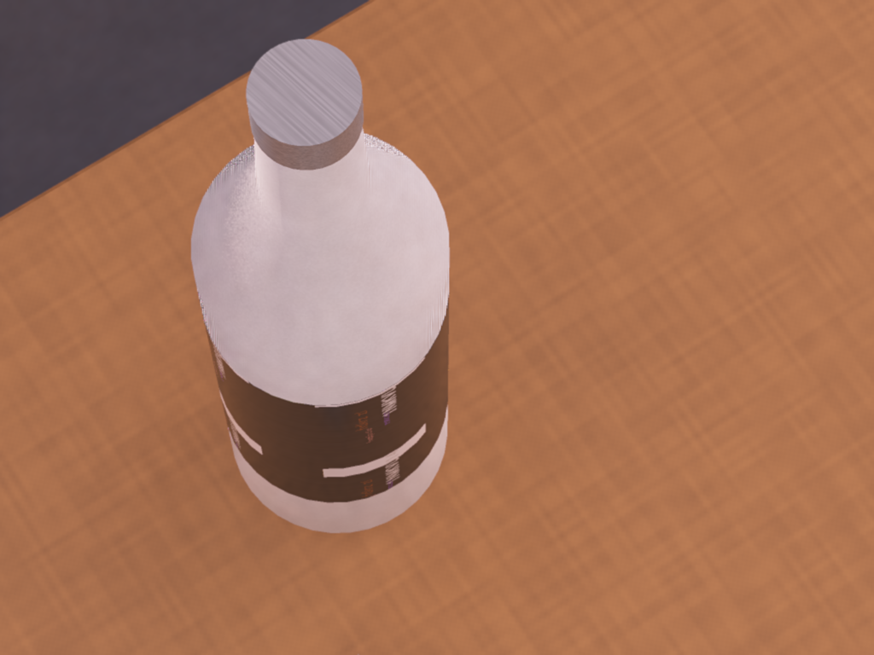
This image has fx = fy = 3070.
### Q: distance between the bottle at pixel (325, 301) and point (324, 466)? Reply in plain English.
The bottle at pixel (325, 301) and point (324, 466) are 12.9 centimeters apart.

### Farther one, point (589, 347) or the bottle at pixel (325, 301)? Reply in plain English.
Of the pair point (589, 347) and the bottle at pixel (325, 301), the one farther out is point (589, 347).

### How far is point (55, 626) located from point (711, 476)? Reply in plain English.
The Euclidean distance from point (55, 626) to point (711, 476) measures 23.3 centimeters.

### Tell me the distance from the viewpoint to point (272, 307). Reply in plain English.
In this image, the depth of point (272, 307) is roughly 87.5 centimeters.

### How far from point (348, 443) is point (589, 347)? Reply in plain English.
Between point (589, 347) and point (348, 443), the distance is 15.1 centimeters.

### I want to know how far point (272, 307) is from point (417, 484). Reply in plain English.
The straight-line distance between point (272, 307) and point (417, 484) is 19.1 centimeters.

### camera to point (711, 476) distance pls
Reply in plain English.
The range from the camera to point (711, 476) is 107.3 centimeters.

